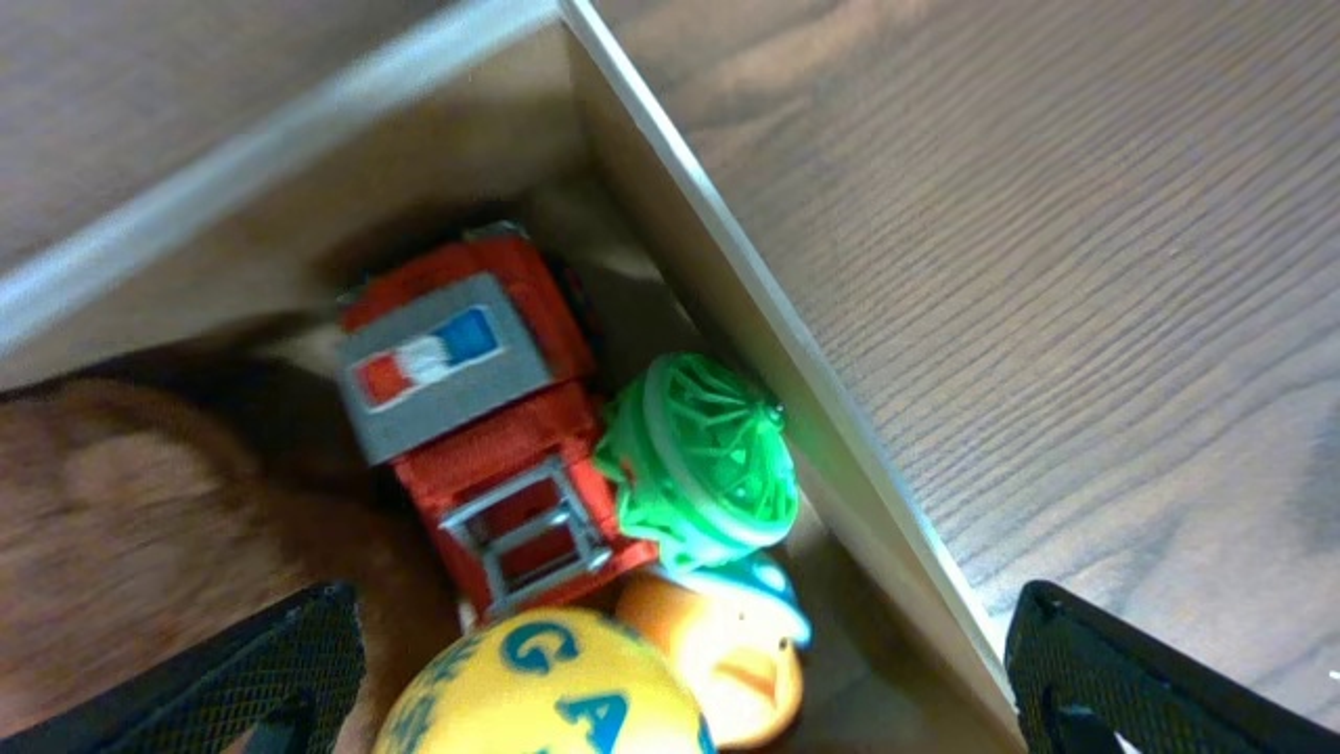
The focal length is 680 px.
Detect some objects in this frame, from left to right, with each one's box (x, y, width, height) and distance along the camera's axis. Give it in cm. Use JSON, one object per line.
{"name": "brown plush toy", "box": [0, 381, 459, 371], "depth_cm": 11.4}
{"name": "red toy truck", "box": [341, 226, 316, 394], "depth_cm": 13.9}
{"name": "yellow toy", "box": [375, 607, 339, 147], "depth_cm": 11.4}
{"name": "green plastic toy", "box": [597, 354, 201, 216], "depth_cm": 14.3}
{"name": "yellow toy", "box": [616, 553, 194, 195], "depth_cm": 16.0}

